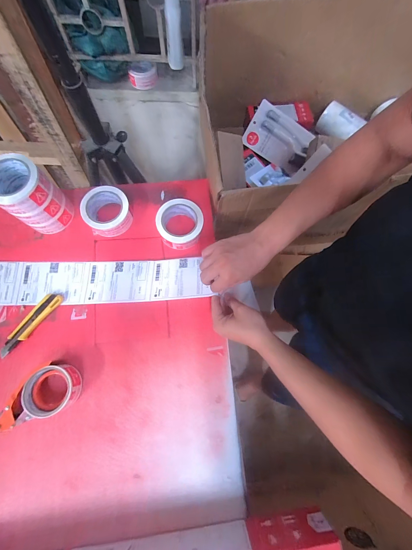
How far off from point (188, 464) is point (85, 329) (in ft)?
1.140

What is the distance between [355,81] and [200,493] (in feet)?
4.389

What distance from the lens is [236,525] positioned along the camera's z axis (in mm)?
435

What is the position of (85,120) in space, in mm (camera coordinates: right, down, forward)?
(-287, -369, 570)

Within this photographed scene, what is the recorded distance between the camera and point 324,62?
80.9 cm

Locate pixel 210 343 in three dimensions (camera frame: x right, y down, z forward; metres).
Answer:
(0.010, 0.154, 0.533)

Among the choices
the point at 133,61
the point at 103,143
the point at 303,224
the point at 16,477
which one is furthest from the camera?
the point at 133,61

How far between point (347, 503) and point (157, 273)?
1.256 meters

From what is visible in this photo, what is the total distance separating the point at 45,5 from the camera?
0.642m

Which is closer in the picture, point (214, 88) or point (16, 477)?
point (16, 477)

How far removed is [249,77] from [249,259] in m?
0.754

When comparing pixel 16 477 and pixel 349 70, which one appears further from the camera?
pixel 349 70

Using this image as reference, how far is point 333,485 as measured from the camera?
1036mm

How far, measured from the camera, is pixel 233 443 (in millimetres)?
482

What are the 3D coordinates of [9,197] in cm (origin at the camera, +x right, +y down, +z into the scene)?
(-36.7, -14.5, 44.7)

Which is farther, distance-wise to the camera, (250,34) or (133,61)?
(133,61)

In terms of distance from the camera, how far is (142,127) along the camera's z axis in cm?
99.4

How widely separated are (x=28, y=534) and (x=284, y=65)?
4.434 ft

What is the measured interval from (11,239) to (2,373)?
0.979 feet

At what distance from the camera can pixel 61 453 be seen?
0.468 metres

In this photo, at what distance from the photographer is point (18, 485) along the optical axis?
45.2 centimetres

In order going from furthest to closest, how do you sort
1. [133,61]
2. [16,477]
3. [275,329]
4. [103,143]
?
[275,329] → [133,61] → [103,143] → [16,477]

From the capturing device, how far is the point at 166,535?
431 mm
